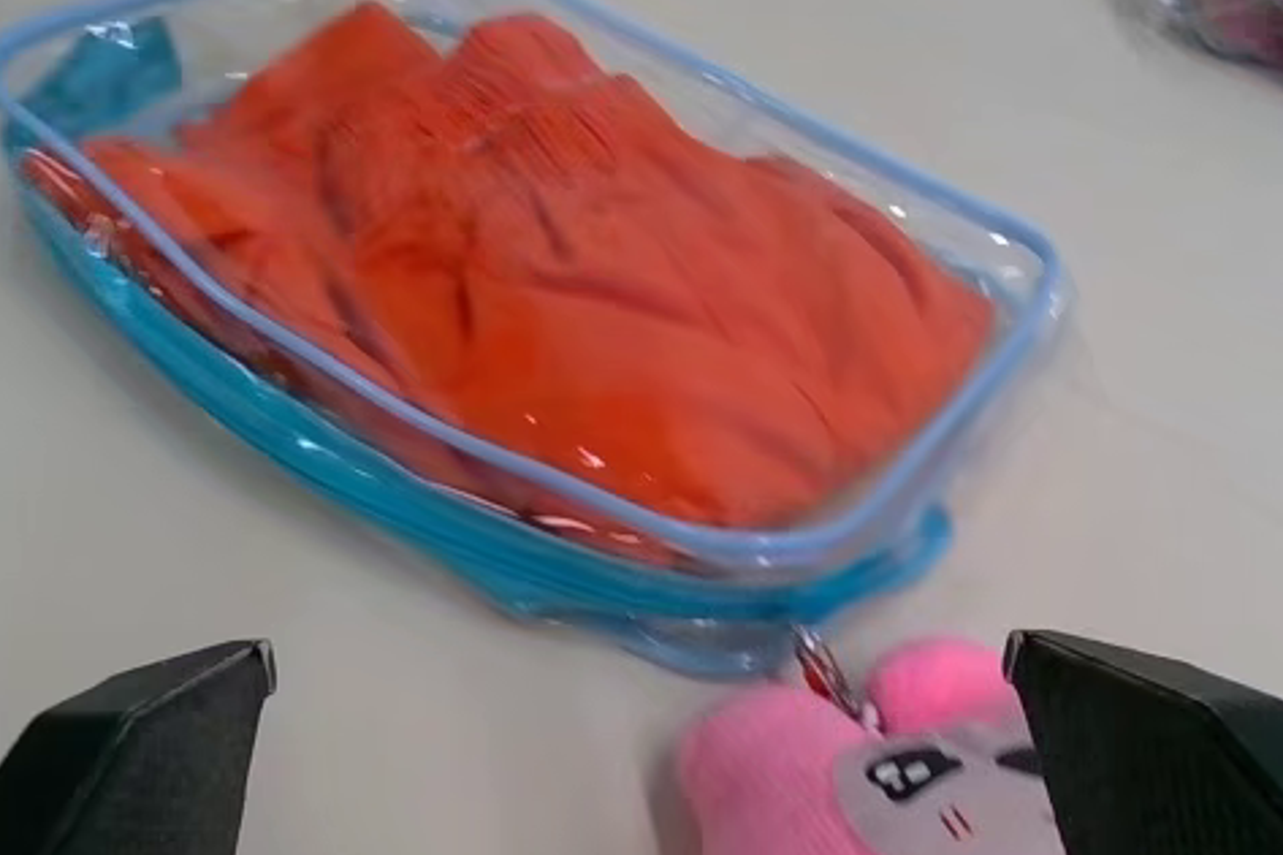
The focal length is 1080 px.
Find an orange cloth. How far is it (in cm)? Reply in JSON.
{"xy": [679, 321], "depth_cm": 25.3}
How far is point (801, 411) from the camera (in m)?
0.248
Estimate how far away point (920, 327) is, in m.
0.278
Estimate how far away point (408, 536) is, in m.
0.219
